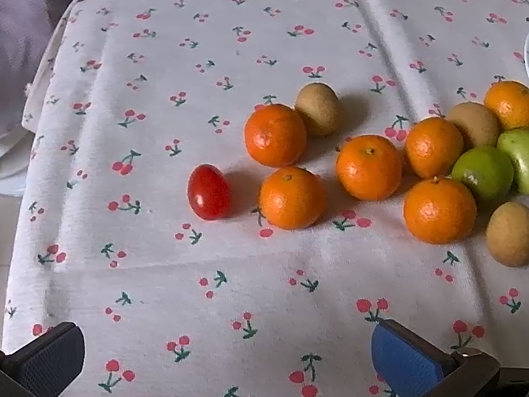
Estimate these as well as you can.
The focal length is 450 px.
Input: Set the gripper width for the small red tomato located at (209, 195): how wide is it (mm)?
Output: 21 mm
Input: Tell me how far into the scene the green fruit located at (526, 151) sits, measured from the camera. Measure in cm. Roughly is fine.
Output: 19 cm
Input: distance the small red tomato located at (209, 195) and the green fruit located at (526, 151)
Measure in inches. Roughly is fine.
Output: 6 in
